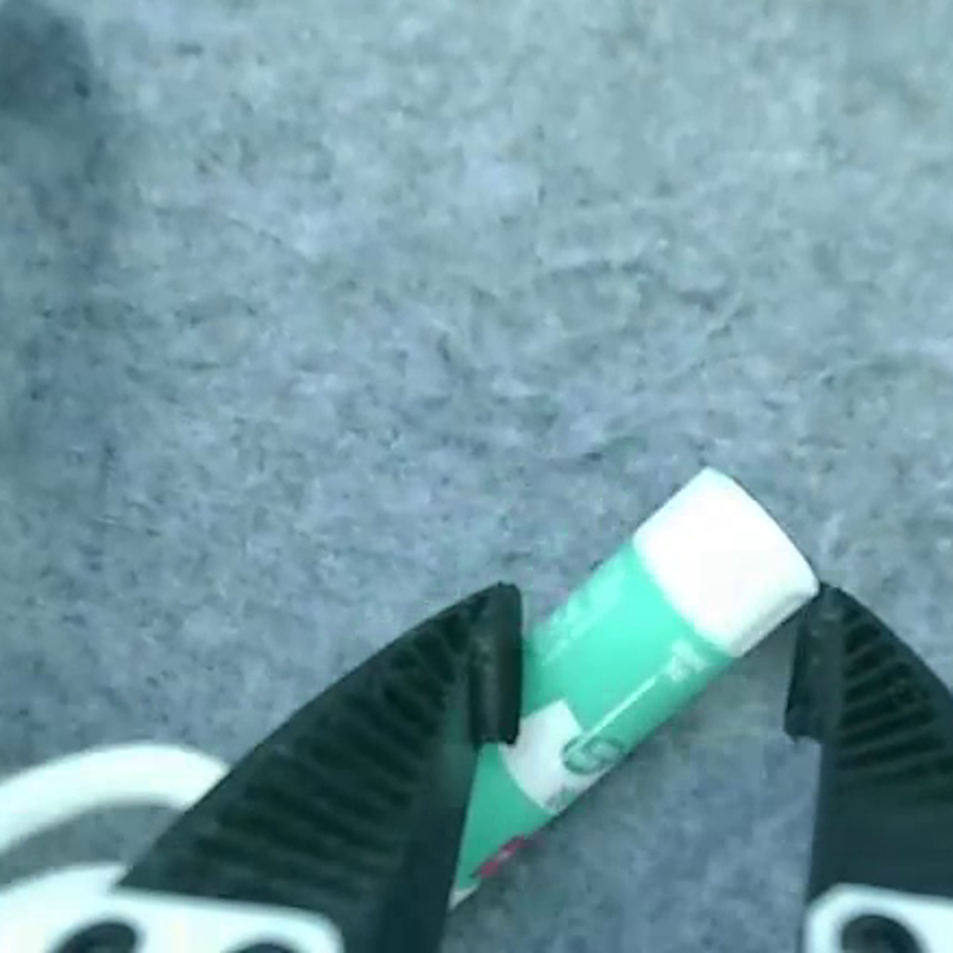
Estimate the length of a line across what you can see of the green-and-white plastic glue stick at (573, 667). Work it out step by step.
True span ≈ 2.0 cm
Edge pixels: (536, 624), (638, 743)
Apparent span = sqrt((638 - 536)^2 + (743 - 624)^2) = 157 px
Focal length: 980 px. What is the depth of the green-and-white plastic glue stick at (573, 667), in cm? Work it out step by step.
Depth = focal length * true span / apparent span = 980 * 2.0 / 157 = 12.5 cm
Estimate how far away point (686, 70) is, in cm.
12.1
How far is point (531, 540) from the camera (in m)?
0.13
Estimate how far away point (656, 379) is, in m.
0.13
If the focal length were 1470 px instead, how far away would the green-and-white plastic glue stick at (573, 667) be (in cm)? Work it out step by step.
Depth = focal length * true span / apparent span = 1470 * 2.0 / 157 = 18.7 cm
